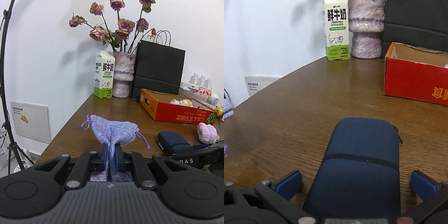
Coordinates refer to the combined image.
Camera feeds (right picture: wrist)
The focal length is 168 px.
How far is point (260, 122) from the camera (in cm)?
23.3
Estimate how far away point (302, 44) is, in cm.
67.8
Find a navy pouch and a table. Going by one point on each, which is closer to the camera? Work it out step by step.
Navy pouch: at (361, 161), depth ≈ 13.9 cm
Table: at (311, 96), depth ≈ 29.6 cm
Compare the depths: 13.9 < 29.6
Closer to the camera: navy pouch
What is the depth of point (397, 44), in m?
0.419
